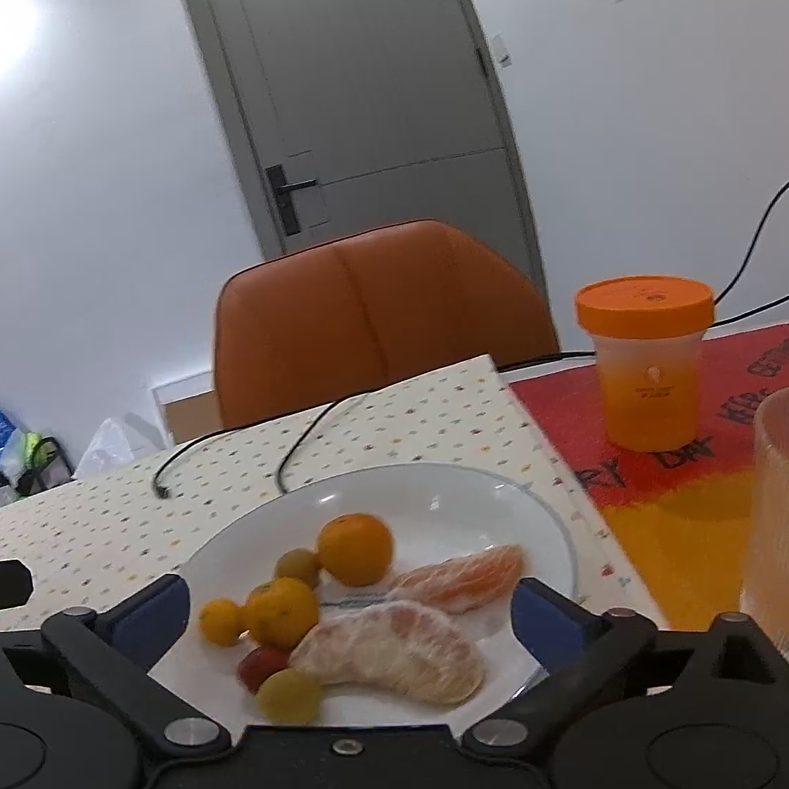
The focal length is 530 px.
For someone facing the camera, would it be right to tell them the red fruit at pixel (264, 662) is on their right compared to the peeled pomelo segment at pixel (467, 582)?
yes
Suppose the peeled pomelo segment slid a tiny bit right within the picture. Would its on-screen distance from the red fruit at pixel (264, 662) grow?
yes
